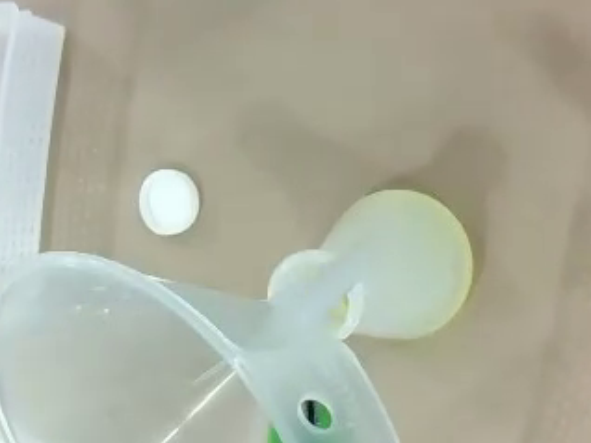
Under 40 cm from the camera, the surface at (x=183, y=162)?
No
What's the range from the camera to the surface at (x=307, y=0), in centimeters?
Approximately 49.2 cm.
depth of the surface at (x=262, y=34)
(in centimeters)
The surface at (x=262, y=34) sits about 50.9 cm away.
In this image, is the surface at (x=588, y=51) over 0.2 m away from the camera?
Yes
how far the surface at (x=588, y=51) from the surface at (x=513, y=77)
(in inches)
Somewhere around 2.2 in.
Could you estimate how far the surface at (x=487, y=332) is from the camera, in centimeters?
Maybe 45.1 cm.
